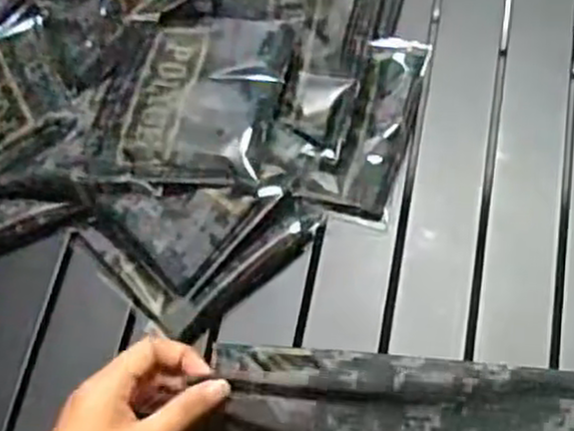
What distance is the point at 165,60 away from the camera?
1.778 ft

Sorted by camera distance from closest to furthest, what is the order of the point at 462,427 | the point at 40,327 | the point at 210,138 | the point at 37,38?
the point at 462,427
the point at 210,138
the point at 40,327
the point at 37,38

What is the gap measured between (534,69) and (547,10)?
59 mm

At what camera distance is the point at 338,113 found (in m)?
0.526

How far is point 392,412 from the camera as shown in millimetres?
444

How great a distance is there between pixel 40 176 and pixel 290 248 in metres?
0.180

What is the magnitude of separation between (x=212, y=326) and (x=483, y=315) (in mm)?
187

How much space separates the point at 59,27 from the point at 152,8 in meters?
0.100

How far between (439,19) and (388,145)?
0.455 feet

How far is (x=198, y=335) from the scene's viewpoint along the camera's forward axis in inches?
19.99

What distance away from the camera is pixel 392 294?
504mm

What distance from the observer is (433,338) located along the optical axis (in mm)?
487

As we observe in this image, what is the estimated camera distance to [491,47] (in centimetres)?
57.8

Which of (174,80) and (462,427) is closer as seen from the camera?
(462,427)

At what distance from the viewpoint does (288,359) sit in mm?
487

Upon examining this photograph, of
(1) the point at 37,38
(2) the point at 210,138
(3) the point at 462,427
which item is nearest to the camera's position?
(3) the point at 462,427

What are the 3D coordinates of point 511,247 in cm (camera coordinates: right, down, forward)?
(16.2, 2.3, 50.6)

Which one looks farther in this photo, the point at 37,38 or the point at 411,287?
the point at 37,38

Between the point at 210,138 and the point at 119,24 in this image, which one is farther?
the point at 119,24

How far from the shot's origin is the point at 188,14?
0.565 m

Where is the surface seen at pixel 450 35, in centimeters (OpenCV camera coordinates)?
(13.5, -14.6, 58.9)

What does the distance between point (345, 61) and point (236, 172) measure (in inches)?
4.80

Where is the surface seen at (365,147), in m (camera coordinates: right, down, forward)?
(0.059, -0.049, 0.532)
